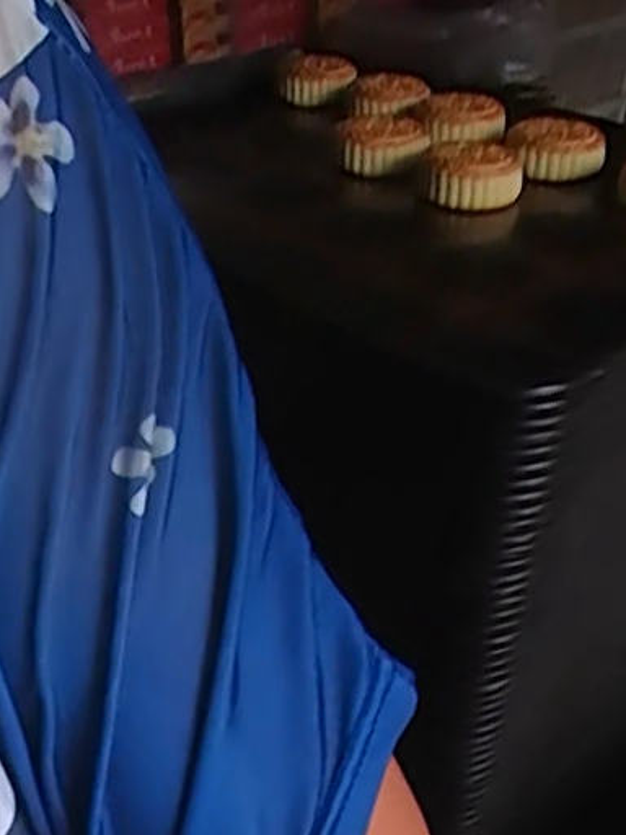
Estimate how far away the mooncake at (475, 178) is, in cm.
75.7
